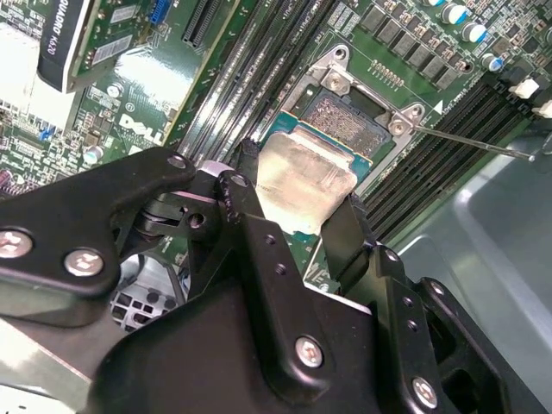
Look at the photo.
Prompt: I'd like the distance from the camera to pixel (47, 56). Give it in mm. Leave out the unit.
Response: 114

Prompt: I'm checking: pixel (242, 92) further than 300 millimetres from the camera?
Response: No

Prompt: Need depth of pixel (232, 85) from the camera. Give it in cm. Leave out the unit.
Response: 18.5

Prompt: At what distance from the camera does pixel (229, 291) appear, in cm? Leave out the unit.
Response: 7.5

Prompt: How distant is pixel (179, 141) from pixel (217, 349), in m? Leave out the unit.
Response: 0.157

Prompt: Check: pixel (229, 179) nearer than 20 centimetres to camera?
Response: Yes

